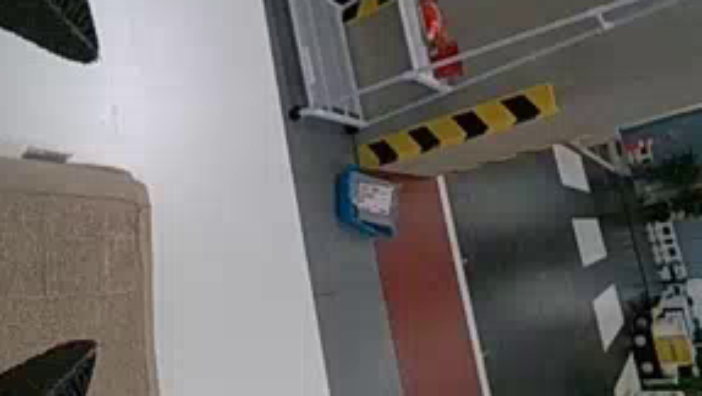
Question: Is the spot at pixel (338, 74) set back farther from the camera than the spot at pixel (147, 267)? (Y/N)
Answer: Y

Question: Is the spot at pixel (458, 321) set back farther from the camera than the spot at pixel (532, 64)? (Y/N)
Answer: Y

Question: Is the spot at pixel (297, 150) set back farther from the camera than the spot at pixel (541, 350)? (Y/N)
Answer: N

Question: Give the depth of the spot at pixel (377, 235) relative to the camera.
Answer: ~210 centimetres

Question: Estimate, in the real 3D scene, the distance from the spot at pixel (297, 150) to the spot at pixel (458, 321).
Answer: ~141 centimetres

